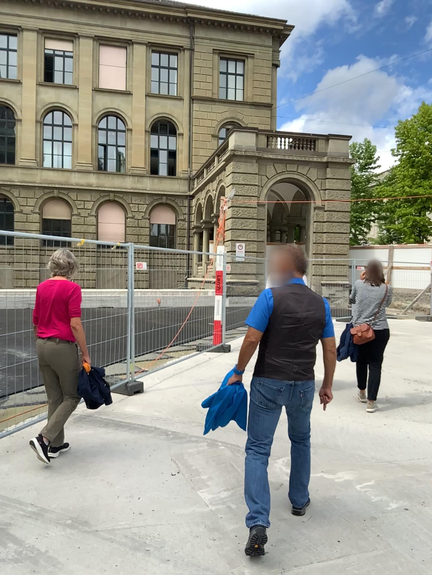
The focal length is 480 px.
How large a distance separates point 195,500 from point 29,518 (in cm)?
108

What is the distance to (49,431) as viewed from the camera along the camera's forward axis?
156 inches

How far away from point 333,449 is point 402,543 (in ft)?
4.72

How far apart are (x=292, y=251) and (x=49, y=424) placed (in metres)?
2.52

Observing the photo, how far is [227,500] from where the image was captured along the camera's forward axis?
10.8 feet

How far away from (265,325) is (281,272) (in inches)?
13.9

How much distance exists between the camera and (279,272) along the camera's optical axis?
2.93 meters

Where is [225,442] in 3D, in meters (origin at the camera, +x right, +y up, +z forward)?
(0.07, -1.42, 4.35)

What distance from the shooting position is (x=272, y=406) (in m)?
2.81

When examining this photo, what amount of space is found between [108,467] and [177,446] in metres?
0.66

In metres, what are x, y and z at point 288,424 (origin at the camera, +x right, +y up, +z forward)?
(0.44, -0.86, 2.98)

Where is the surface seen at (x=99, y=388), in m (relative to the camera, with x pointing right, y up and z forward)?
(-0.99, -0.86, 4.02)

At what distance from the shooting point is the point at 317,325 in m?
2.83

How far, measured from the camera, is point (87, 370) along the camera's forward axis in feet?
13.3

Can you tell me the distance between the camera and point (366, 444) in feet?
14.0

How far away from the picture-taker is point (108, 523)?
303 cm

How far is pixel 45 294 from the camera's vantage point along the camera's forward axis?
13.1 feet

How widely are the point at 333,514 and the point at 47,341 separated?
8.39 feet
